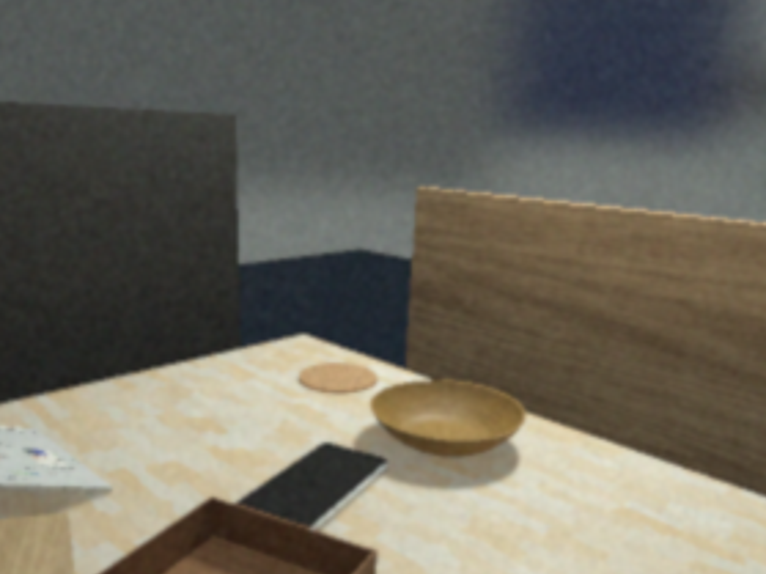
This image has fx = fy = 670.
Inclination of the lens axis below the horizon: 12 degrees
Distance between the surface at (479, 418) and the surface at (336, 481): 188 mm
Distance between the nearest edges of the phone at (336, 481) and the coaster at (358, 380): 137 mm
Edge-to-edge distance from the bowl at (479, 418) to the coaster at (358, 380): 78 mm
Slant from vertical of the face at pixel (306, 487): 90 degrees
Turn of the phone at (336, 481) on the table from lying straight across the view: 62 degrees
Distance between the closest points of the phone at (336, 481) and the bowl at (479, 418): 21 mm
